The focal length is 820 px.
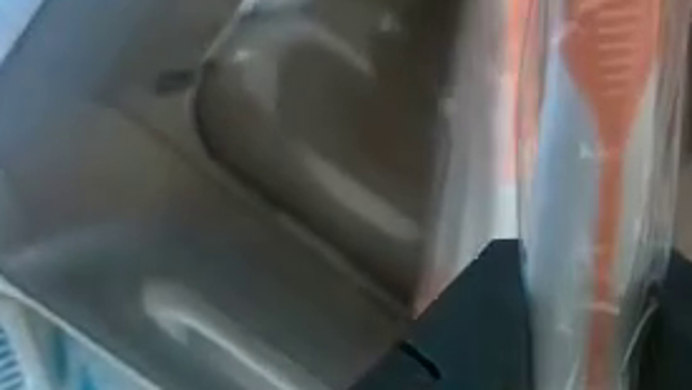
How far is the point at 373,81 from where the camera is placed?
226 millimetres

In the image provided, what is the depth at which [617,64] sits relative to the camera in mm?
91

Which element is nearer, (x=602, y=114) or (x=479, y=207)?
(x=602, y=114)

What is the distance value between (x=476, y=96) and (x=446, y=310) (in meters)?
0.14

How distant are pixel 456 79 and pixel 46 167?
0.10 meters

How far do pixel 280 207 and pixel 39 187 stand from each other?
0.08 metres

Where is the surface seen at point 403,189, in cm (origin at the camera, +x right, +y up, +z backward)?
(1.7, 0.2, -23.1)

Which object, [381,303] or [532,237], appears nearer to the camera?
[532,237]

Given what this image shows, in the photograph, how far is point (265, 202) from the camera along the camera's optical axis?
0.24 meters

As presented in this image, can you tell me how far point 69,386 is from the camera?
21.3cm

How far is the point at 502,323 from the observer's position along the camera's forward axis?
3.14 inches

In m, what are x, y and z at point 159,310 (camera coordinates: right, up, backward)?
(-0.037, -0.024, -0.185)

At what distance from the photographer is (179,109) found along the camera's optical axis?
9.44 inches

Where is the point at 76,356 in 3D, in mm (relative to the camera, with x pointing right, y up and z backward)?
(-61, -37, -210)

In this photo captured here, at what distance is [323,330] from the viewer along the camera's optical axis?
225 mm

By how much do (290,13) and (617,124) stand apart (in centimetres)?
14.6

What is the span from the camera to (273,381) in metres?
0.19

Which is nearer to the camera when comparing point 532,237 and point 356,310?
point 532,237

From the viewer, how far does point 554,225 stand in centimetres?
9.7

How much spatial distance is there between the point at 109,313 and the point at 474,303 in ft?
0.35

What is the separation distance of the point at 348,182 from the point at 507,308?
15.3 cm
